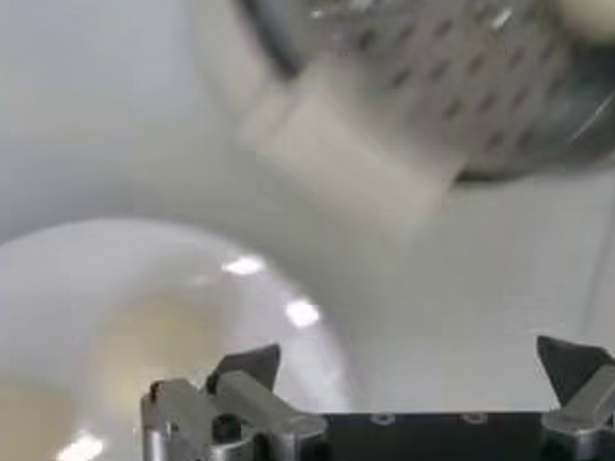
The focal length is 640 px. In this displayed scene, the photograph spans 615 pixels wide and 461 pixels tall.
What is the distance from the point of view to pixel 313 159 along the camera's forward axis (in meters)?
0.28

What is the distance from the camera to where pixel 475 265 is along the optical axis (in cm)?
52.2

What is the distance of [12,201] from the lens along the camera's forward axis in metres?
0.42

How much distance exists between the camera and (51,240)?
0.40m

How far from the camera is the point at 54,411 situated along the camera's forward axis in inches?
16.70

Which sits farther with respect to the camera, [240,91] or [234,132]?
[234,132]

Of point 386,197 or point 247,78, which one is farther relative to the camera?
point 247,78

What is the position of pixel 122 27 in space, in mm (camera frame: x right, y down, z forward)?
(-122, -135, 435)

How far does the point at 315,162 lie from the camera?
0.28 meters

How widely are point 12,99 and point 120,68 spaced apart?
2.66 inches

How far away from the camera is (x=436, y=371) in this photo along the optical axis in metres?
0.51

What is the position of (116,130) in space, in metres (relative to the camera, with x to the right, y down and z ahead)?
(-0.125, -0.067, 0.436)

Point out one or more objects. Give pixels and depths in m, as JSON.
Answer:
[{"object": "steamer", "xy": [419, 18], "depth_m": 0.341}]

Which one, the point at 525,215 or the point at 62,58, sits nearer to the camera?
the point at 62,58

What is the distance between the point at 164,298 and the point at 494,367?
0.28 m

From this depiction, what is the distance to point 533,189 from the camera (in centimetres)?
53.9

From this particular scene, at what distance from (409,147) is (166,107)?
220mm

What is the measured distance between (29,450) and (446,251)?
0.32 m
